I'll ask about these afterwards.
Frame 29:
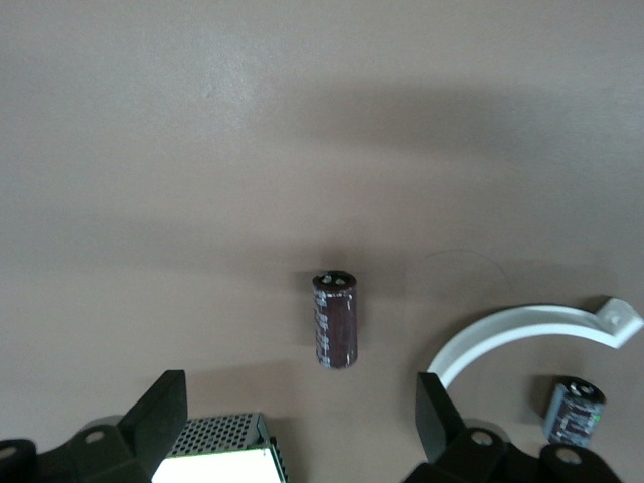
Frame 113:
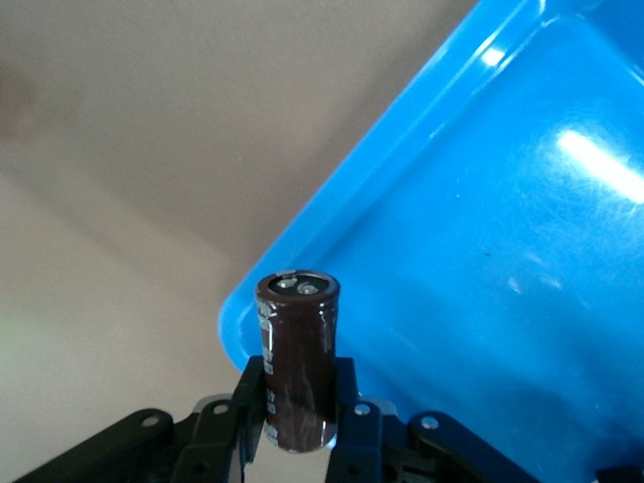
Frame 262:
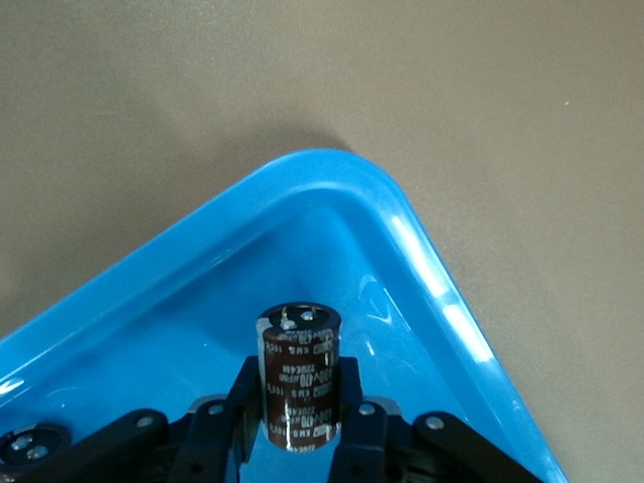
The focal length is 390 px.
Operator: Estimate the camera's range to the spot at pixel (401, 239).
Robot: 14.0cm.
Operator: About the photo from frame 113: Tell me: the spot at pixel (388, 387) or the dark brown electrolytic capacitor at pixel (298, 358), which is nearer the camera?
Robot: The dark brown electrolytic capacitor at pixel (298, 358).
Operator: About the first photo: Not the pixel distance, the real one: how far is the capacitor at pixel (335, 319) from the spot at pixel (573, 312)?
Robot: 16.7cm.
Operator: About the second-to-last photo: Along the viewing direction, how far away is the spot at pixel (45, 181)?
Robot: 26.0cm.
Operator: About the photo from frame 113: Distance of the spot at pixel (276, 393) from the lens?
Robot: 13.7cm.
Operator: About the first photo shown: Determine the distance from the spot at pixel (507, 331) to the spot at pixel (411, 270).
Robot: 7.4cm.
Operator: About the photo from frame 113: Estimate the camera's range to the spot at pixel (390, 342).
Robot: 23.0cm.
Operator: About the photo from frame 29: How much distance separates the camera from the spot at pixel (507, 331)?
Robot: 25.7cm.
